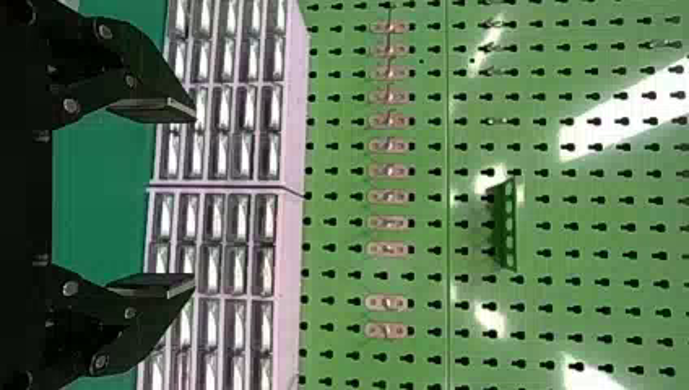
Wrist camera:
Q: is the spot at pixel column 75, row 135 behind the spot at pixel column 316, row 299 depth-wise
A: no
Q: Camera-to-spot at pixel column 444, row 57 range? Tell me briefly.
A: Maybe 70.1 cm.
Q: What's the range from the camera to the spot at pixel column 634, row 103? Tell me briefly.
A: Roughly 65.9 cm from the viewpoint.
